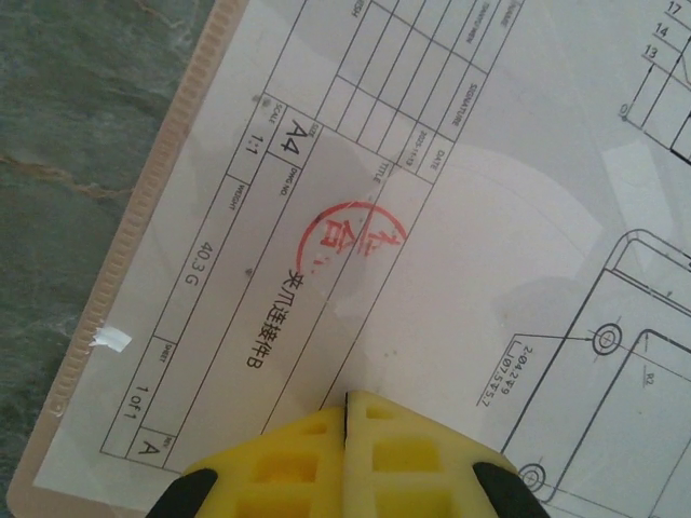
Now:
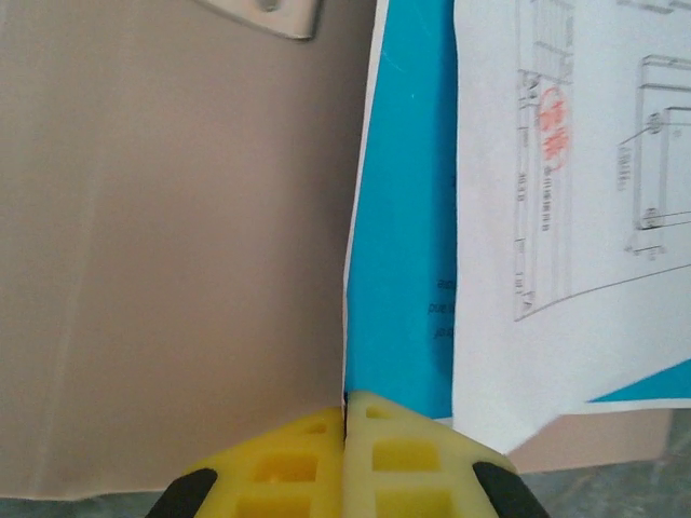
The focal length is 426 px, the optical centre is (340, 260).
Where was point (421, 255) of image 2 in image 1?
out of view
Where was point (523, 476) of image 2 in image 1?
out of view
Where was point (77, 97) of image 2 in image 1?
out of view
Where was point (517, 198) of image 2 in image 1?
out of view
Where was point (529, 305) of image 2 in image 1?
out of view
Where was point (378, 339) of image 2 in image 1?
out of view
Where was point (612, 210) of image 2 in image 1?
out of view
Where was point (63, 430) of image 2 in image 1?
out of view
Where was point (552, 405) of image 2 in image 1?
out of view
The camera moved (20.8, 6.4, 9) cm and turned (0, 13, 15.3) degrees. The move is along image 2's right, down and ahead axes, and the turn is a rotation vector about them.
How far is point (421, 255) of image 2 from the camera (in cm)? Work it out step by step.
Same point in image 1: out of view, so can't triangulate
Depth: about 12.3 cm
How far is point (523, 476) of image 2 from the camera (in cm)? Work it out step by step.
Same point in image 1: out of view, so can't triangulate
Depth: about 15.0 cm
